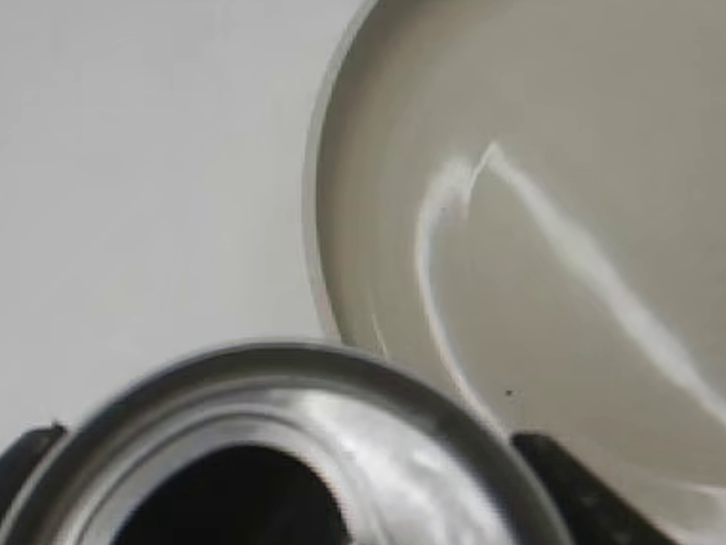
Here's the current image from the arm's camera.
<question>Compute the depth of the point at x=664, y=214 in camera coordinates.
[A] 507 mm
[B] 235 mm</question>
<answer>B</answer>
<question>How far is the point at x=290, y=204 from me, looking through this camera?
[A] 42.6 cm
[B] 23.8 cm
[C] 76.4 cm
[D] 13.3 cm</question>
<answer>B</answer>
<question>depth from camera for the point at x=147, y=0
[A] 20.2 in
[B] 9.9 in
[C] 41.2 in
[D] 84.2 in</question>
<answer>B</answer>
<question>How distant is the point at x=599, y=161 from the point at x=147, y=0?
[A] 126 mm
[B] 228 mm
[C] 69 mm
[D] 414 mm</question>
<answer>A</answer>
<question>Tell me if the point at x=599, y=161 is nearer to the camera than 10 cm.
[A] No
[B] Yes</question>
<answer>A</answer>
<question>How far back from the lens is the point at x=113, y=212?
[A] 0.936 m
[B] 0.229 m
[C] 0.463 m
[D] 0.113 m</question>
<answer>B</answer>
